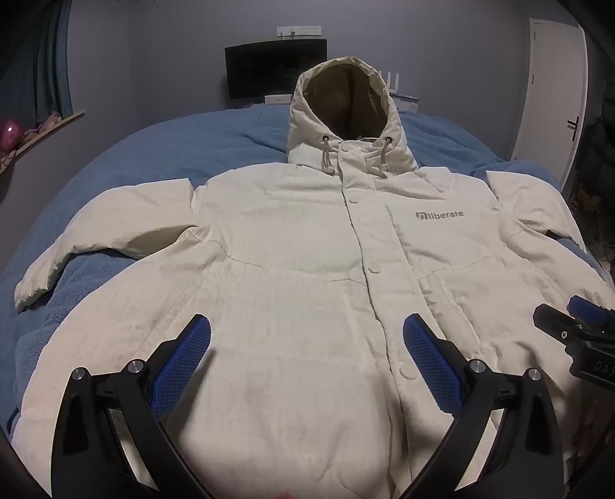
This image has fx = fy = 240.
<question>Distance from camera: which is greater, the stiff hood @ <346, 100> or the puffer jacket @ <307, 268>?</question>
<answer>the stiff hood</answer>
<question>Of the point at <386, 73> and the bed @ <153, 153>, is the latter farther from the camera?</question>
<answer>no</answer>
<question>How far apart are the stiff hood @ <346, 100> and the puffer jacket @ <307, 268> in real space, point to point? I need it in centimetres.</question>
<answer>44.8 centimeters</answer>
